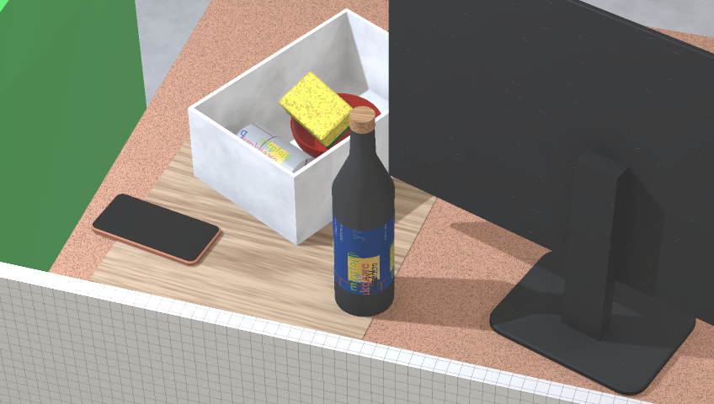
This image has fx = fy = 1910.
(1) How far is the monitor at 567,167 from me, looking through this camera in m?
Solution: 2.26
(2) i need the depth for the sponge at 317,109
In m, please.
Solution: 2.57
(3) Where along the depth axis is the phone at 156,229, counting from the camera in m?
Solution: 2.52
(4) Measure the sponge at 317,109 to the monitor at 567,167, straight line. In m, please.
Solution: 0.45
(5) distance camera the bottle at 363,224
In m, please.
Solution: 2.30
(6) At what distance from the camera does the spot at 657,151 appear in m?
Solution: 2.15
